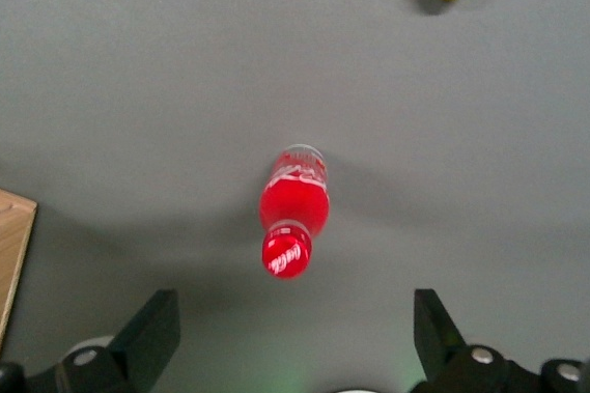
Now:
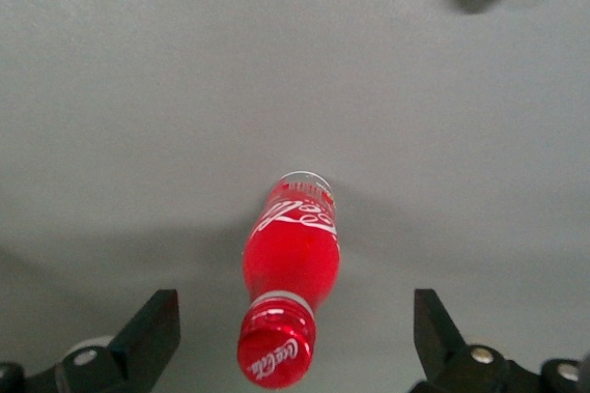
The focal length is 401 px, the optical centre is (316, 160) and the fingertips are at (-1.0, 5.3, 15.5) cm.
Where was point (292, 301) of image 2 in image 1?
[296, 225]
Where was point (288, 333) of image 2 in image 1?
[294, 240]
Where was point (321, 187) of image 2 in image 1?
[315, 156]
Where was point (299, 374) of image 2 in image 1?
[301, 268]
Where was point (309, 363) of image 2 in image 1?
[308, 264]
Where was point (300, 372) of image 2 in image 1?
[302, 267]
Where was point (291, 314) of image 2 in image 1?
[296, 232]
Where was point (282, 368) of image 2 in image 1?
[291, 264]
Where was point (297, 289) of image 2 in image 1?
[299, 220]
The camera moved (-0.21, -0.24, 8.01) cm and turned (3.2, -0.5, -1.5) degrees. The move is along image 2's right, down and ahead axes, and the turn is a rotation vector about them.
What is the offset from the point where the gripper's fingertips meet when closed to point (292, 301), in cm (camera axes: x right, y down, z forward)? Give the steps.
In image 1: (296, 225)
Lens distortion: small
With the camera's turn undone = (296, 225) rotated by (-3.2, 0.5, 1.5) degrees = (297, 248)
Shift in y = 248 - 301 = -53 px
Pixels from centre = 248 - 160 = 88 px
Depth = (focal length * move down - pixels from centre * move ahead) / shift = (401 * (-0.24) - 88 * 8.01) / (-53) = (-96.24 - 704.88) / (-53) = -801.12 / (-53) = 15.1 cm
Right of the camera = (x - centre x) * depth / focal length = (292 - 316) * 15.1 / 401 = -0.9 cm
Down from the camera = (y - centre y) * depth / focal length = (301 - 160) * 15.1 / 401 = 5.3 cm
From the fingertips = (right, down, depth) - fingertips = (-0.9, 5.3, 15.1) - (-1.0, 5.3, 15.5) = (0.1, 0.0, -0.4) cm
Between the fingers? yes
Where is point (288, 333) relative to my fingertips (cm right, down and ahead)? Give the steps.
In image 1: (294, 240)
Lens distortion: small
With the camera's turn undone = (294, 240) rotated by (-3.2, 0.5, 1.5) degrees = (295, 263)
Shift in y = 263 - 333 = -70 px
Pixels from centre = 263 - 160 = 103 px
Depth = (focal length * move down - pixels from centre * move ahead) / shift = (401 * (-0.24) - 103 * 8.01) / (-70) = (-96.24 - 825.03) / (-70) = -921.27 / (-70) = 13.2 cm
Right of the camera = (x - centre x) * depth / focal length = (288 - 316) * 13.2 / 401 = -0.9 cm
Down from the camera = (y - centre y) * depth / focal length = (333 - 160) * 13.2 / 401 = 5.7 cm
From the fingertips = (right, down, depth) - fingertips = (-0.9, 5.7, 13.2) - (-1.0, 5.3, 15.5) = (0.1, 0.4, -2.3) cm
Between the fingers? yes
